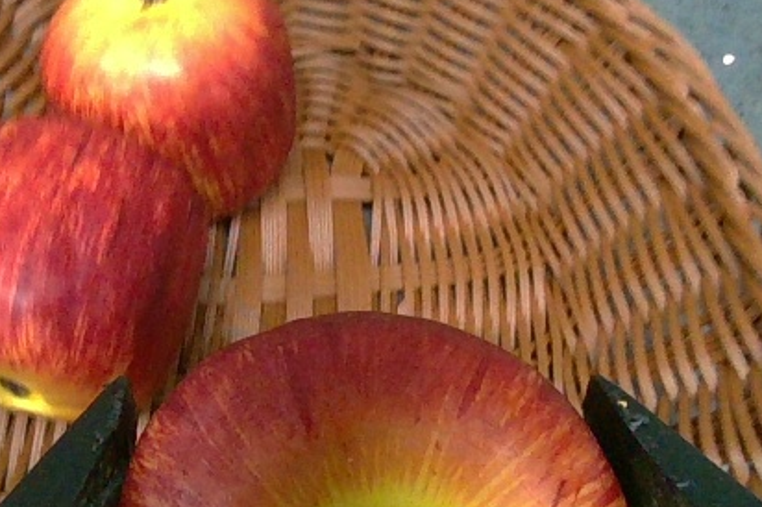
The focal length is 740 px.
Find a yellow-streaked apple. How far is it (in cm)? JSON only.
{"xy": [54, 261], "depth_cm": 14.7}
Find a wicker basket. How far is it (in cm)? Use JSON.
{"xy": [524, 169], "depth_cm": 23.9}
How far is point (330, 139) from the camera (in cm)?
24.8
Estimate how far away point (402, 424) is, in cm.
7.9
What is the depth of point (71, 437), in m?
0.081
